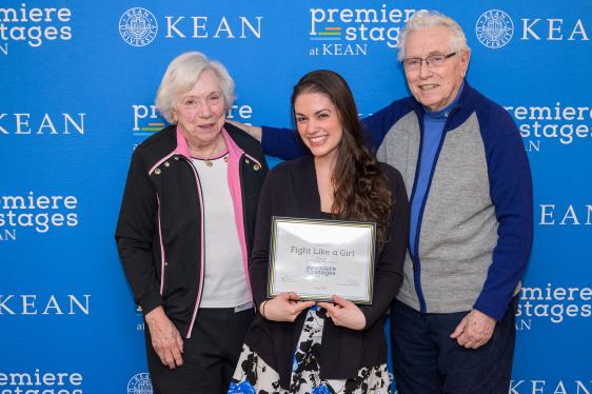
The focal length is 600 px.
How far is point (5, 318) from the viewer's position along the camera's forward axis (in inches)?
108

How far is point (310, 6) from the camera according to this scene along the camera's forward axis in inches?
99.9

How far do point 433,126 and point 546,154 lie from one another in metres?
0.76

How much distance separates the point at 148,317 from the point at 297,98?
96 cm

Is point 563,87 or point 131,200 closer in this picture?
point 131,200

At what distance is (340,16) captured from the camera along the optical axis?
254cm

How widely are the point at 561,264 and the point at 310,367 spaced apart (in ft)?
4.59

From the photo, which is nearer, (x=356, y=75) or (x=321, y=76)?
(x=321, y=76)

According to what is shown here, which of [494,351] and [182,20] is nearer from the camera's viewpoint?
[494,351]

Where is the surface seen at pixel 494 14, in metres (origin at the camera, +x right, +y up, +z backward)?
(0.84, 0.77, -2.52)

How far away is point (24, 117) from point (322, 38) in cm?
134

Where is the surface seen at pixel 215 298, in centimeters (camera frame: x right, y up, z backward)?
(-29, -37, -218)

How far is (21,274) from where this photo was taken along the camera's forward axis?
2718mm

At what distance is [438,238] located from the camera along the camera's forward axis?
2.05m

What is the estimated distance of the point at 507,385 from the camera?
2.16 metres

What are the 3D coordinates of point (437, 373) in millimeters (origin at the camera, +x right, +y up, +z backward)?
(531, -662, -2220)

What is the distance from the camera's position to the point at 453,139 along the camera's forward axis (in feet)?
6.78

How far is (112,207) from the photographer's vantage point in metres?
2.67

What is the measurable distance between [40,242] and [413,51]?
71.5 inches

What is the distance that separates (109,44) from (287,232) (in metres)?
1.27

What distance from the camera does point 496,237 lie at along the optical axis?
6.84 ft
